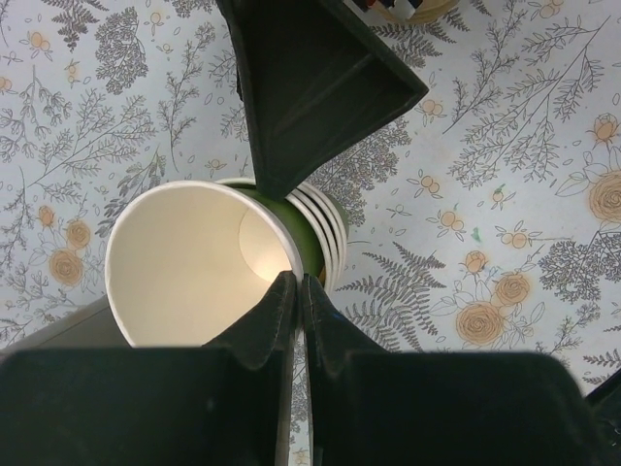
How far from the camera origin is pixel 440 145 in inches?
12.30

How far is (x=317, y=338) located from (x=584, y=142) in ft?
1.045

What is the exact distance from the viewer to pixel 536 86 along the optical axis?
29.3cm

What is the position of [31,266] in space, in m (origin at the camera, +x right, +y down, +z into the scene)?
(-0.290, 0.032, 0.402)

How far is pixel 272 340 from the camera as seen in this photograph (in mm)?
81

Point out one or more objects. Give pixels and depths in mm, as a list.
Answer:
- top cup [175,272]: 191 mm

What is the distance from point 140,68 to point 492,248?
348 millimetres

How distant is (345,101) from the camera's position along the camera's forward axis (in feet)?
0.448

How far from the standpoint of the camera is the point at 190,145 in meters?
0.347

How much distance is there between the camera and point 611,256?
0.307 metres

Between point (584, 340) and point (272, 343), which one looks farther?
point (584, 340)

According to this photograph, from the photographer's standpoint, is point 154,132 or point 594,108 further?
point 154,132

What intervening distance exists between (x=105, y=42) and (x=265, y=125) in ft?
0.962

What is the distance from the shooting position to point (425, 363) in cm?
3.2

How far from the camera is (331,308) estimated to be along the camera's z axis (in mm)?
103

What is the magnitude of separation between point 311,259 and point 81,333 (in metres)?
0.230

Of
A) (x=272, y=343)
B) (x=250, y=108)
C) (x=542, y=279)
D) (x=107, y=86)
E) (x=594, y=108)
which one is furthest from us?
(x=107, y=86)

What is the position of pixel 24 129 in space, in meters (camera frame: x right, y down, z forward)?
(-0.275, -0.106, 0.372)
